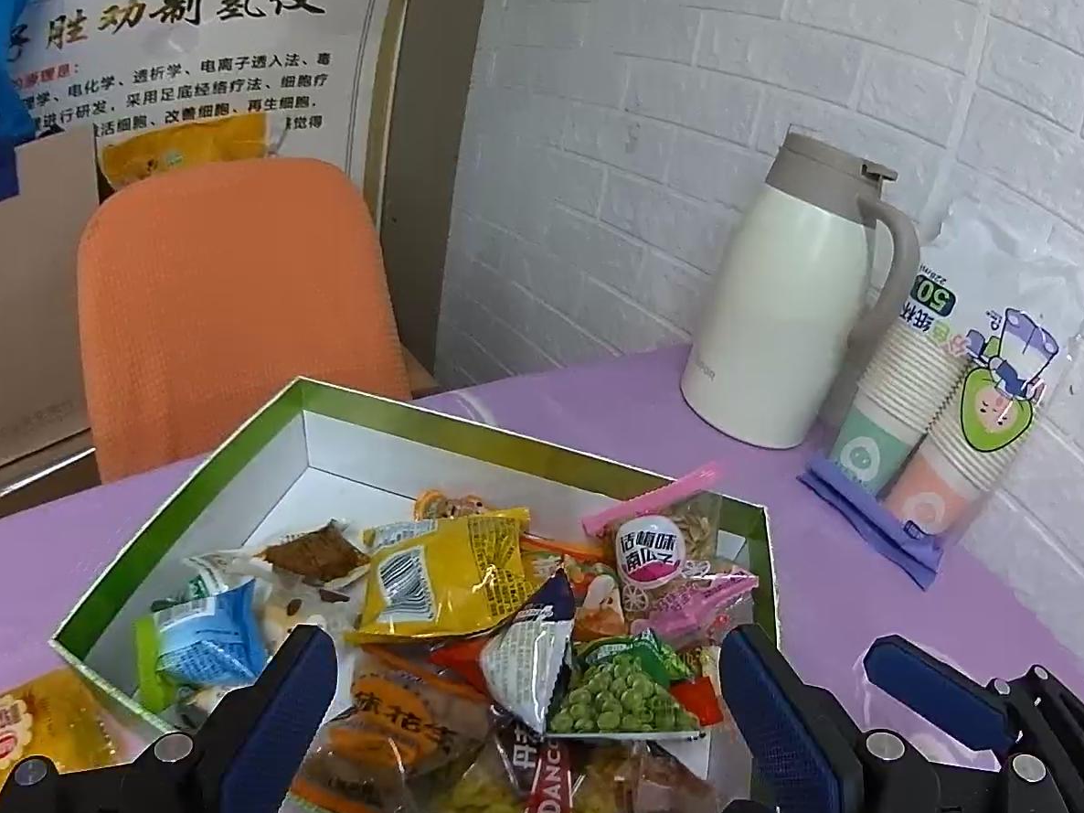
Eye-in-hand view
What's the yellow foil packet seen at (449, 578)'s width, in inches?
2.8 inches
Find the real distance, not the image one, between the beige lid seen at (827, 175) and the purple tablecloth seen at (618, 404). (in inches)
10.0 inches
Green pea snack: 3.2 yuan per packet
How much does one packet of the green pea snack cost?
3.2 yuan
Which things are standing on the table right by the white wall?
A pale jug and bagged stacks of paper cups
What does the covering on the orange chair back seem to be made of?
It seems to be made of woven fabric.
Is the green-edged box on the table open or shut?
The box is open at the top.
